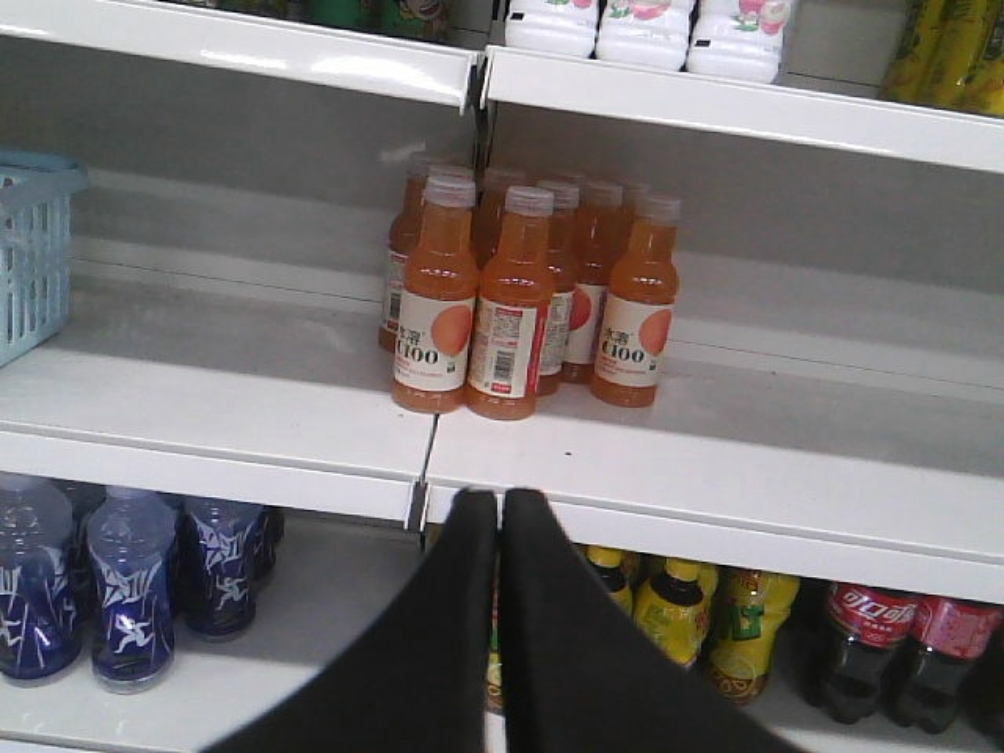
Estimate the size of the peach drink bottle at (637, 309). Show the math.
Actual size: about 19.9 cm
Edges: (618, 405), (662, 195)
Apparent size = sqrt((662 - 618)^2 + (405 - 195)^2) = 215 px
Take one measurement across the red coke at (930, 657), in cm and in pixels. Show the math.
Actual size: about 6.4 cm
Edges: (907, 646), (967, 675)
Apparent size = sqrt((967 - 907)^2 + (675 - 646)^2) = 67 px
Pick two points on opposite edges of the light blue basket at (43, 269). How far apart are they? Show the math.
Actual size: about 16.5 cm
Edges: (43, 154), (43, 341)
Apparent size = 341 - 154 = 187 px
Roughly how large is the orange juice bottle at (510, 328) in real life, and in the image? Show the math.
Actual size: about 19.7 cm
Edges: (499, 417), (529, 187)
Apparent size = sqrt((529 - 499)^2 + (417 - 187)^2) = 232 px
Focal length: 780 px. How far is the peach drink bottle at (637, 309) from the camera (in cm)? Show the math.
Distance from the camera = focal length * actual size / apparent size = 780 * 19.9 / 215 = 72.2 cm
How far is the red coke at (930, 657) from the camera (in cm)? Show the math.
Distance from the camera = focal length * actual size / apparent size = 780 * 6.4 / 67 = 74.5 cm
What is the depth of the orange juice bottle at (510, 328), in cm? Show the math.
Distance from the camera = focal length * actual size / apparent size = 780 * 19.7 / 232 = 66.2 cm
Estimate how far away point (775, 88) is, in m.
0.458
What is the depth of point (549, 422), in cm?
68.6
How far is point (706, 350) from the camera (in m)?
0.887
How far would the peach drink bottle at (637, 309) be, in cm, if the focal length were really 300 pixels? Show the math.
Distance from the camera = focal length * actual size / apparent size = 300 * 19.9 / 215 = 27.8 cm
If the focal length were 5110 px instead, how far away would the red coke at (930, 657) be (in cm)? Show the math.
Distance from the camera = focal length * actual size / apparent size = 5110 * 6.4 / 67 = 488.1 cm
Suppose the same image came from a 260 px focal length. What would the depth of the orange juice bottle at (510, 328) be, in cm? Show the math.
Distance from the camera = focal length * actual size / apparent size = 260 * 19.7 / 232 = 22.1 cm
